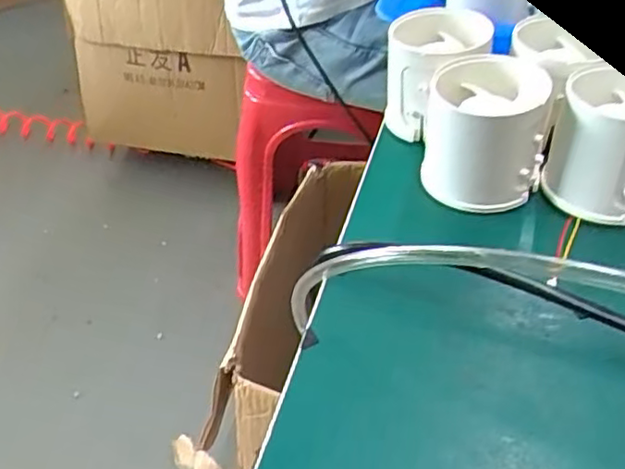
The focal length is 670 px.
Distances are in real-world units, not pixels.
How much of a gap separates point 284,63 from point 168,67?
0.569 m

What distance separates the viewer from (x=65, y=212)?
1.526 m

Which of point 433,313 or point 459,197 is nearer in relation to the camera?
point 433,313

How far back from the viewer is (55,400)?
3.666 feet

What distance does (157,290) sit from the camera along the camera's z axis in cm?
136.1

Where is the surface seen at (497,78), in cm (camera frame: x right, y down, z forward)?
(8.9, -7.5, 32.3)

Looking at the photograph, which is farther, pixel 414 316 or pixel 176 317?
pixel 176 317

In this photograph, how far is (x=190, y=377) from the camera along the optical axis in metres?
1.126

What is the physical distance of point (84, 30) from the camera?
1.438 m

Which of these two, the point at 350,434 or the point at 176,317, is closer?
the point at 350,434

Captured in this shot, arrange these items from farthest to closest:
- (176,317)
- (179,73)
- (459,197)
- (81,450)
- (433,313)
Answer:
(179,73)
(176,317)
(81,450)
(459,197)
(433,313)

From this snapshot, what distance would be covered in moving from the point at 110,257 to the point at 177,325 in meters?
0.299

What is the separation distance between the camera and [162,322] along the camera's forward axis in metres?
1.264

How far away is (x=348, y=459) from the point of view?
290 millimetres

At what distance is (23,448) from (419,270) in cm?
97.0

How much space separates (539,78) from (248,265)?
1023mm

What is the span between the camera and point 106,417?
3.473 ft

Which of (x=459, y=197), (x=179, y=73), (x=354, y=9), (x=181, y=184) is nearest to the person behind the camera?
(x=459, y=197)

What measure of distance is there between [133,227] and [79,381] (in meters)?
0.383

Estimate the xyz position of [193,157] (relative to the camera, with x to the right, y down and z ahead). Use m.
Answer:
(-0.279, -0.180, 1.577)

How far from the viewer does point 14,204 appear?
5.268ft

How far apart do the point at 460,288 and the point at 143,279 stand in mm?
1206

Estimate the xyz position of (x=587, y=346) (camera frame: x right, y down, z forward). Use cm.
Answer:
(10.2, 4.2, 25.2)
